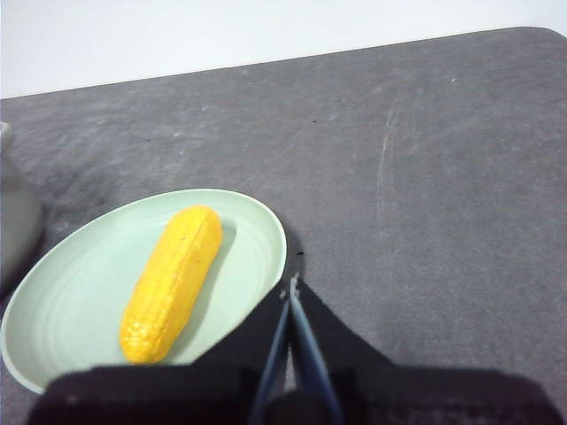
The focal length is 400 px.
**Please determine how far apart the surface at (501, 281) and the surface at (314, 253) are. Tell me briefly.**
Around 130 mm, point to point.

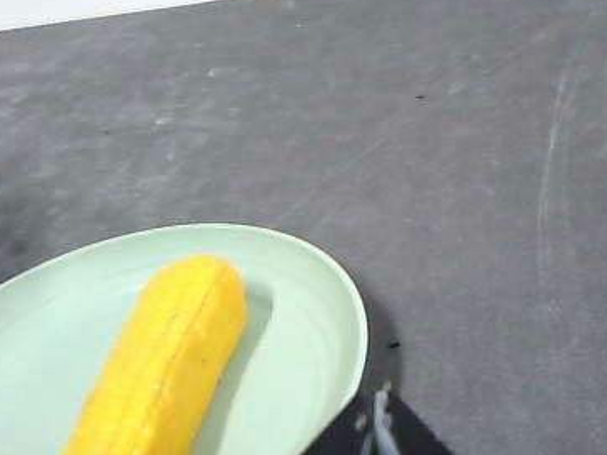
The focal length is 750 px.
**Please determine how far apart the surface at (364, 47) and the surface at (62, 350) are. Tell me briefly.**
Around 361 mm, point to point.

